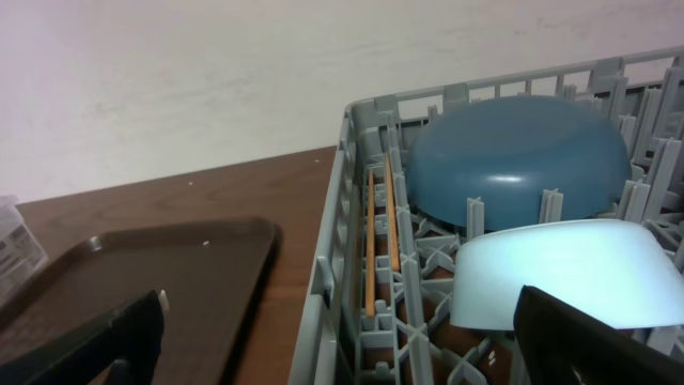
**State the distance between the gripper fingertips and the dark blue bowl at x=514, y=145. Give it in mm. Roughly is fine. Answer in JSON.**
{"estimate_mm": 254}

**Homework: in the wrist camera image, how far above or below the gripper axis is the grey rack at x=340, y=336 (mm)? Roughly is fine. Answer in JSON. Count down as positive.**
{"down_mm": 102}

**Could you estimate how far the grey rack is from the camera (mm)? Roughly is fine. Answer in JSON.**
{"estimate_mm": 218}

**What is the current distance between the fingertips and the large dark brown serving tray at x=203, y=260 (mm)? Roughly is fine. Answer in JSON.**
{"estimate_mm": 351}

